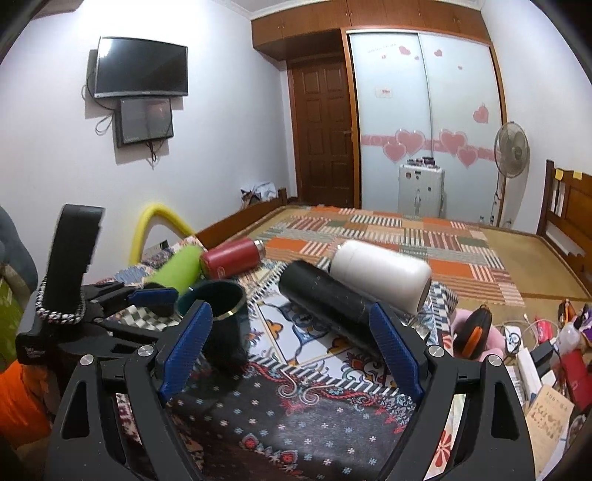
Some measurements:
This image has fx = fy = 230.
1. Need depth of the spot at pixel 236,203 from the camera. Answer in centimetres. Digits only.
208.7
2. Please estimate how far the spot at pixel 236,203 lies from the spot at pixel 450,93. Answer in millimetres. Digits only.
2306
